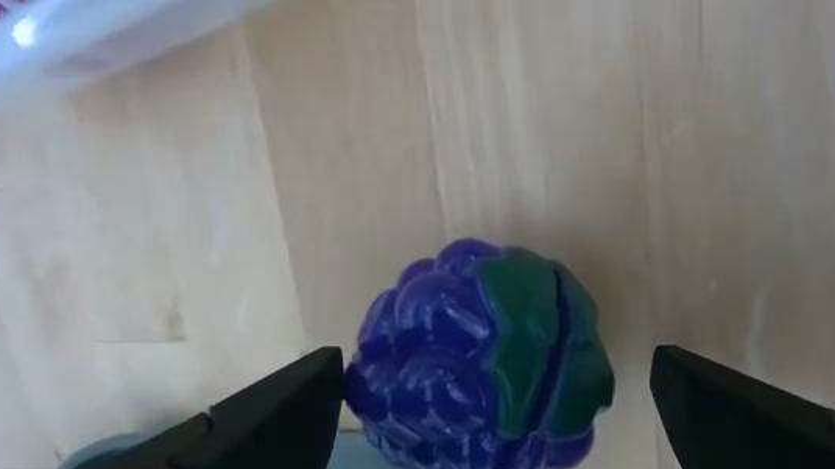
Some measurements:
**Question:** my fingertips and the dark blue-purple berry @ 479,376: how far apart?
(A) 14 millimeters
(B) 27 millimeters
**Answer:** B

